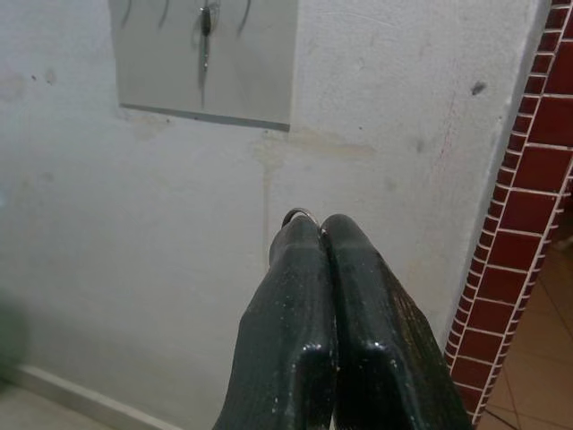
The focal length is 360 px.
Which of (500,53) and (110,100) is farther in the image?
(110,100)

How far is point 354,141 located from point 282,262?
16.97 inches

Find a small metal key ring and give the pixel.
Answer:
(299, 216)

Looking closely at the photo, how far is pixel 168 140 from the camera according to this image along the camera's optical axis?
0.581m

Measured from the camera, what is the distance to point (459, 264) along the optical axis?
491 mm

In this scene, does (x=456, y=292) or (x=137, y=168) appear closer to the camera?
(x=456, y=292)

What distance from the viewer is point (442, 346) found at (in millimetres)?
538

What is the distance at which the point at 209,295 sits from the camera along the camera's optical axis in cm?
67.7

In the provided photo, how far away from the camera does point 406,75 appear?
17.02 inches

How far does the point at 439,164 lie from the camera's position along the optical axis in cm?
45.5

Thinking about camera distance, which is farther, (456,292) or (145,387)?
(145,387)

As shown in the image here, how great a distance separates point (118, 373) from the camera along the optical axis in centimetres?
86.8

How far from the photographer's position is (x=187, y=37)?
501mm

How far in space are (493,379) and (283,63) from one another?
524 mm

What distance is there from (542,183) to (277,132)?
326 mm

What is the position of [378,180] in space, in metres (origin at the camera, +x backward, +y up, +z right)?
(-0.488, 0.039, 0.126)

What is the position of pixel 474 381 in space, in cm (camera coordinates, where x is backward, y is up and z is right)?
(-51.6, -24.6, 27.2)

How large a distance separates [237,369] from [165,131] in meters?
0.571
